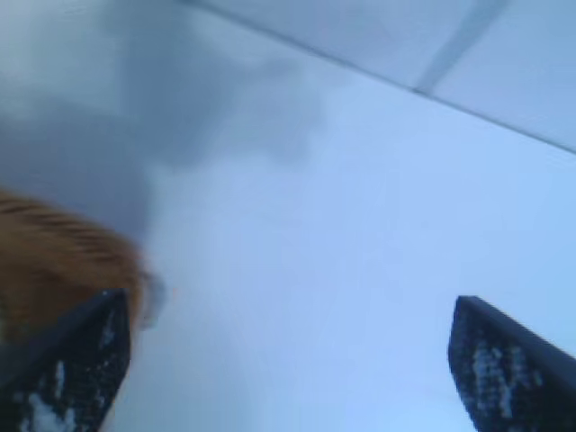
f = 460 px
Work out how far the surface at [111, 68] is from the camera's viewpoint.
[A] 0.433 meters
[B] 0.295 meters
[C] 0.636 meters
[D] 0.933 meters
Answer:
[B]
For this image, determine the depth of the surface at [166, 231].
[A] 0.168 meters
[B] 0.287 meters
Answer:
[B]
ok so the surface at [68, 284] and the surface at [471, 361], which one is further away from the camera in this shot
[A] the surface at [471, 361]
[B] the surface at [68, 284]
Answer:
[B]
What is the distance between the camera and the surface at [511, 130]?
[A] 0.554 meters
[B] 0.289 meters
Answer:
[B]
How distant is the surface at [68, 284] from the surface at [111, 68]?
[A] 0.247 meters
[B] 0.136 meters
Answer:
[B]
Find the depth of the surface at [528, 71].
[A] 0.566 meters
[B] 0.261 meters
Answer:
[B]
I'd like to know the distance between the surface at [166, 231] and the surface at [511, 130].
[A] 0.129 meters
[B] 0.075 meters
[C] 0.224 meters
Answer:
[C]
